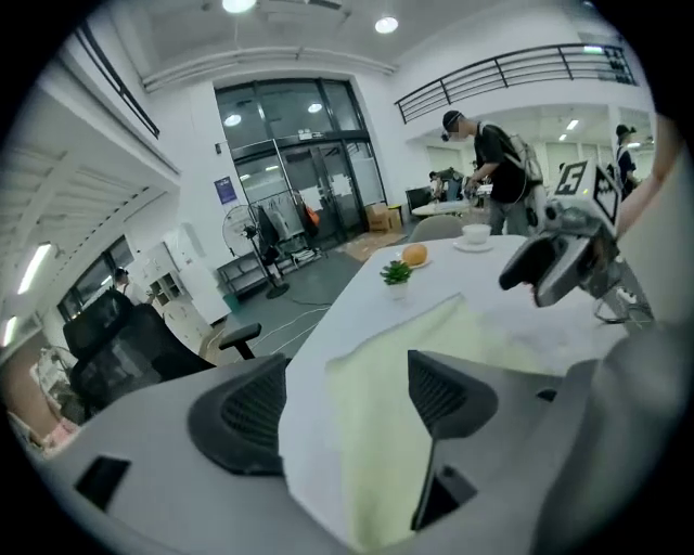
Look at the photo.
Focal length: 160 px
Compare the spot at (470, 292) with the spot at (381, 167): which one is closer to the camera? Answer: spot at (470, 292)
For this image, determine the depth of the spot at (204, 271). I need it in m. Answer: 2.1
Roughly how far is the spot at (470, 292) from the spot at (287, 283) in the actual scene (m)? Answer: 2.7
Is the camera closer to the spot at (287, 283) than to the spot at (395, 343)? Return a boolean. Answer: False
